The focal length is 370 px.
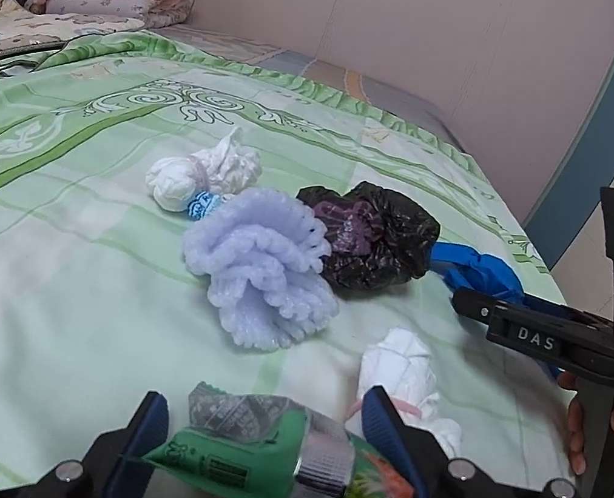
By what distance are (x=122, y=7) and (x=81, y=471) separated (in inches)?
55.90

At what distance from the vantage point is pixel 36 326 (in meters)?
0.127

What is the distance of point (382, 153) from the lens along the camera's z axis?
50.8 centimetres

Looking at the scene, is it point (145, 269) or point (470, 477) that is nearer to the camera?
point (470, 477)

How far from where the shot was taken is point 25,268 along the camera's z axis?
0.489ft

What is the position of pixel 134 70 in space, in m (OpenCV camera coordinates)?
(-0.276, -0.313, 0.530)

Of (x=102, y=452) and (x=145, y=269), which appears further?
(x=145, y=269)

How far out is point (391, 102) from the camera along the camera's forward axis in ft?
3.447

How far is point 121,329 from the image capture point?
0.473ft

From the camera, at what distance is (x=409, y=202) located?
0.226 meters

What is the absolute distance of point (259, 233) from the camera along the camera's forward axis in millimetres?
142

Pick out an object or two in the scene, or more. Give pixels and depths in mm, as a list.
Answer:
- crinkled green snack wrapper (294, 473): 70 mm

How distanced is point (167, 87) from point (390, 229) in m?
0.428

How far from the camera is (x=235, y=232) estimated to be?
0.139 m

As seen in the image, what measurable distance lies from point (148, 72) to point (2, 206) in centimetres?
45.3

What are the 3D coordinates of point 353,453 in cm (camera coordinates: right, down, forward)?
(1.2, 4.7, 7.7)

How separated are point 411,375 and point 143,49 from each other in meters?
0.872

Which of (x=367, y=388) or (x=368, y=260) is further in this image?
(x=368, y=260)
